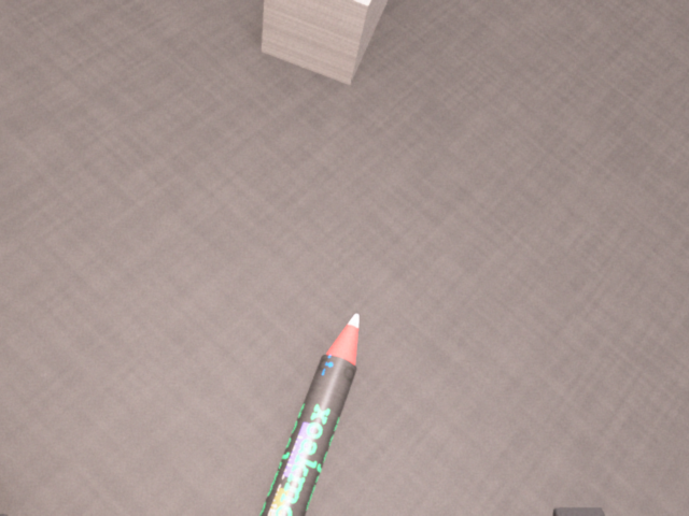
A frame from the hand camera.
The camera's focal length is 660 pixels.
Judging by eye, the marker at (314, 428) is 19.8 centimetres from the camera.
The 3D distance between the spot at pixel (481, 373) and the marker at (314, 428) comes to 6.4 centimetres.
The depth of the spot at pixel (668, 277) is 25.7 centimetres.
The camera sees the spot at pixel (229, 388) at a depth of 21.2 centimetres.
In this image, the depth of the spot at pixel (562, 456) is roughly 21.8 centimetres.
